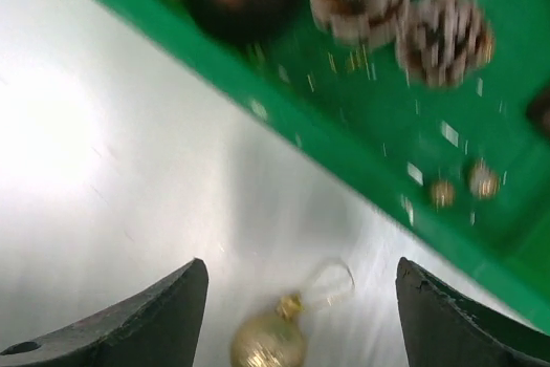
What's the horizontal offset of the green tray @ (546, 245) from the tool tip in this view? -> Should be 11.8 centimeters right.
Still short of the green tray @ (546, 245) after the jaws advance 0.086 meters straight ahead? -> No.
